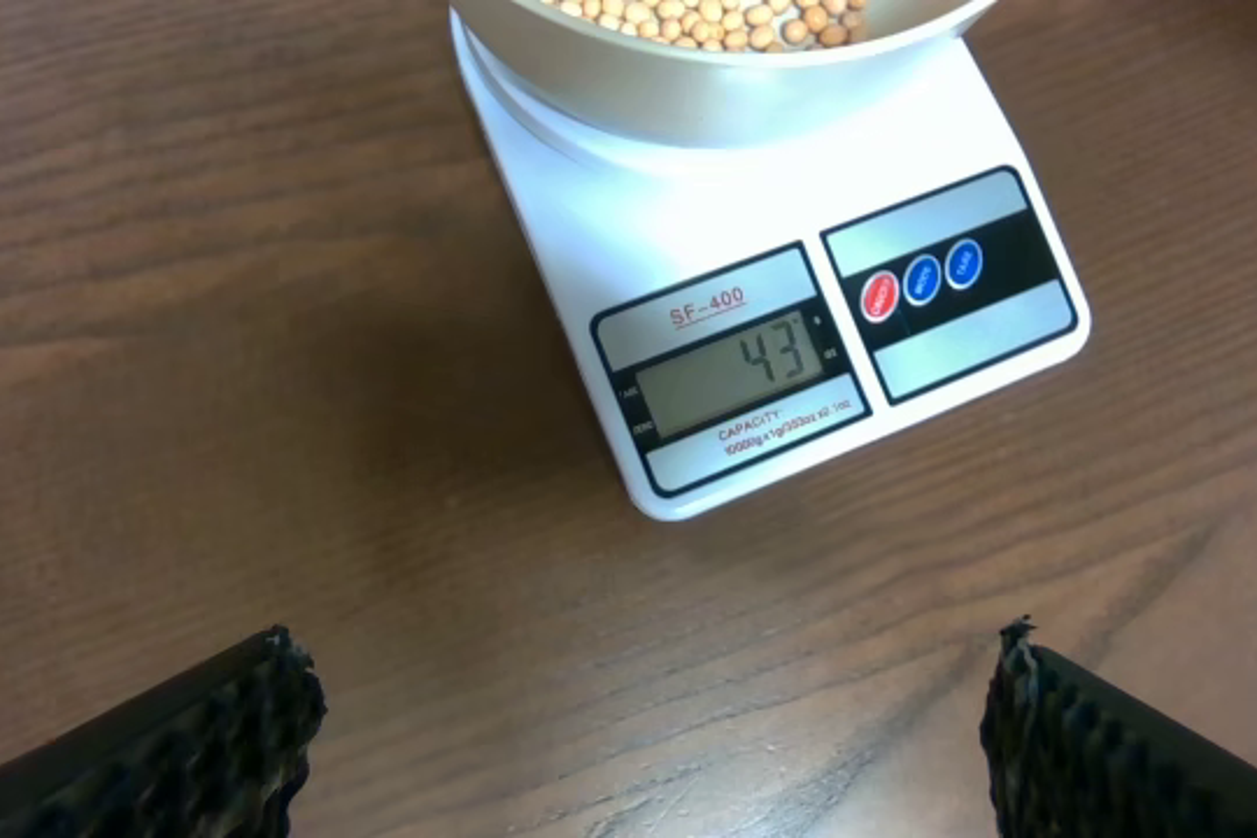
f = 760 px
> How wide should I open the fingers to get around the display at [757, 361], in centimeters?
2.0 cm.
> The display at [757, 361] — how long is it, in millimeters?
51 mm.
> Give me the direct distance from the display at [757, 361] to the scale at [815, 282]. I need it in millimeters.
30 mm.
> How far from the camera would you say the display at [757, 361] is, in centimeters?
21.7 cm.
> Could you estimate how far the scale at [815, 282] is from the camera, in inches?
8.7 in.
